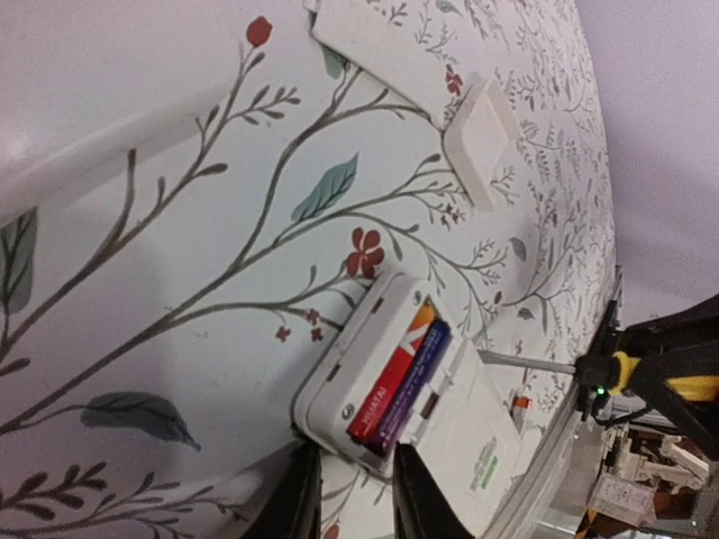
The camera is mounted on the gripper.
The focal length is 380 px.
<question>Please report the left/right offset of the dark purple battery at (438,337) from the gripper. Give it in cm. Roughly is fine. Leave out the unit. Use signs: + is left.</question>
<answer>-2</answer>
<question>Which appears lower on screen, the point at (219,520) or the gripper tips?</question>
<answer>the point at (219,520)</answer>
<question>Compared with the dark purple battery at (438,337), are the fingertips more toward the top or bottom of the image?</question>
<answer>bottom</answer>
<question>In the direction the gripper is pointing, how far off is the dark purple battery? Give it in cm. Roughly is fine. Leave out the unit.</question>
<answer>3</answer>
